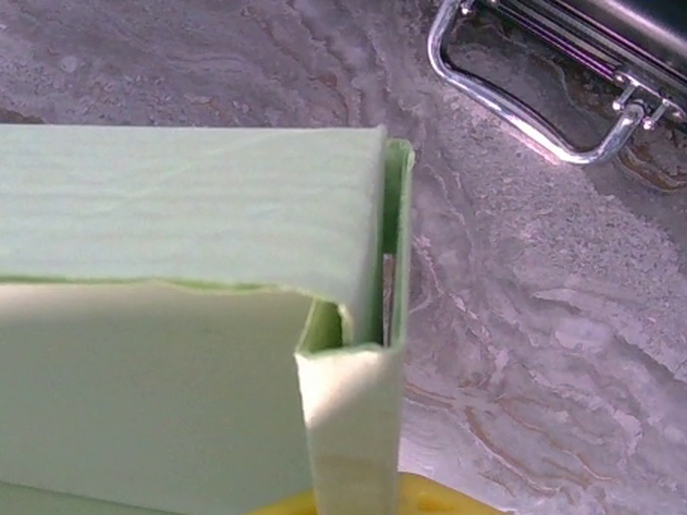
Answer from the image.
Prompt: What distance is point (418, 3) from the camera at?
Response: 0.304 metres.

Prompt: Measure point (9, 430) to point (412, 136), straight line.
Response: About 0.217 metres apart.

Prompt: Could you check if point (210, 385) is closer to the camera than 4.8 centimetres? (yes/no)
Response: No.

